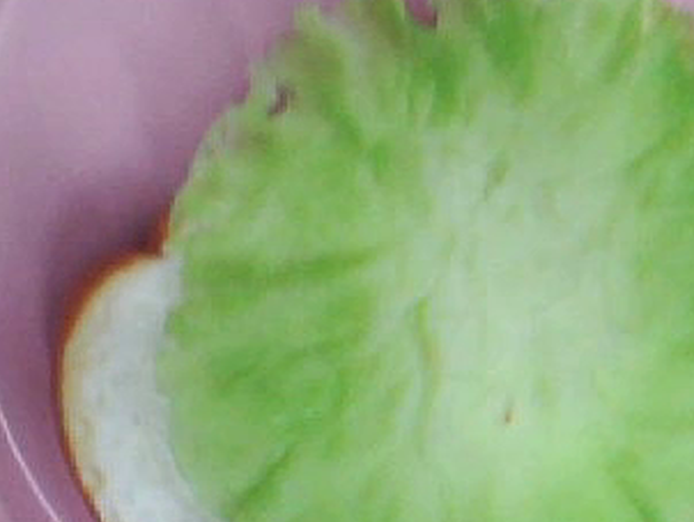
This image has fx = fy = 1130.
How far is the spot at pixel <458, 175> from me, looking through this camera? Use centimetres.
approximately 19.2 centimetres
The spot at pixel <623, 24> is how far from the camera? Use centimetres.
approximately 19.3 centimetres
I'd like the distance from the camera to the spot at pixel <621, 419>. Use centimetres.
approximately 19.9 centimetres
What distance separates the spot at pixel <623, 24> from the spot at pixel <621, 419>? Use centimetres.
approximately 7.0 centimetres
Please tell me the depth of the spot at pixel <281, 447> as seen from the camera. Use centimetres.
approximately 19.3 centimetres
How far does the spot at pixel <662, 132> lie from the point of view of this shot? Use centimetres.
approximately 19.5 centimetres
